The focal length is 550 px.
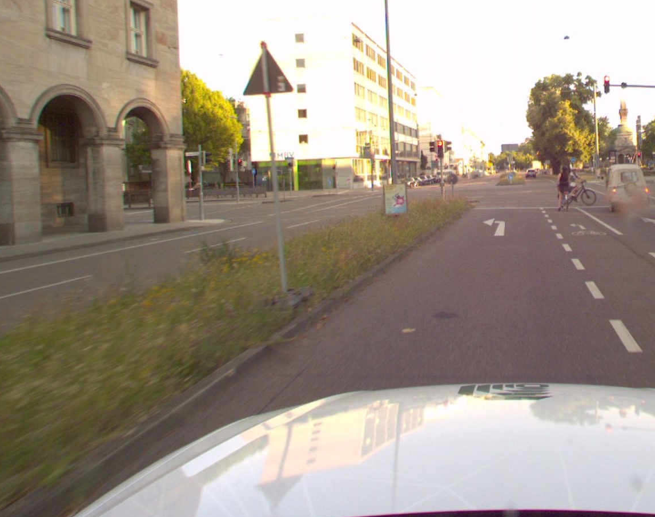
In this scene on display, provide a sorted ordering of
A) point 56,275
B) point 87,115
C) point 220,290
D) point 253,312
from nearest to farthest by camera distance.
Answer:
point 253,312, point 220,290, point 56,275, point 87,115

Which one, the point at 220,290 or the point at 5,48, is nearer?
the point at 220,290

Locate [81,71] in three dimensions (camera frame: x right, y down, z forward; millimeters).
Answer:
(-7994, -6507, 21776)

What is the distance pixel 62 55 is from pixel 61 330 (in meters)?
17.9

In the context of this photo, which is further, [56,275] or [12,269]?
[12,269]

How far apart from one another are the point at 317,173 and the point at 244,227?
49.5m

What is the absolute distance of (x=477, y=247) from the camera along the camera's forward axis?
1086cm

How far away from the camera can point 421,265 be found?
30.2 feet

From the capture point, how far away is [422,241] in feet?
38.5

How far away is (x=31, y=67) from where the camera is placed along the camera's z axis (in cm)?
1995

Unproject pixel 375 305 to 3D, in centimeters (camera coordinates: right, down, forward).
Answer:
(62, 54, 674)

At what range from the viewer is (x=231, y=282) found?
746 cm

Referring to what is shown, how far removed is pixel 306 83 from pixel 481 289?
7159cm

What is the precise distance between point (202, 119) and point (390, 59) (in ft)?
195

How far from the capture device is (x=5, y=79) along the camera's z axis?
19.3m

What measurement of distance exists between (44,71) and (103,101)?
2.55 metres

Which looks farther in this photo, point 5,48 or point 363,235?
point 5,48

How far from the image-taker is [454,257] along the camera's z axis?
9.82 meters

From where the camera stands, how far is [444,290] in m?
7.15

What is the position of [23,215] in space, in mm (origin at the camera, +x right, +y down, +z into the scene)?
(-8532, -1462, 20135)

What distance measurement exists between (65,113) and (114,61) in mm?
4211

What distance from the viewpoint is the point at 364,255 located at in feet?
28.5

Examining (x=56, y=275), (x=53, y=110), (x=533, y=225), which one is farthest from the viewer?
(x=53, y=110)
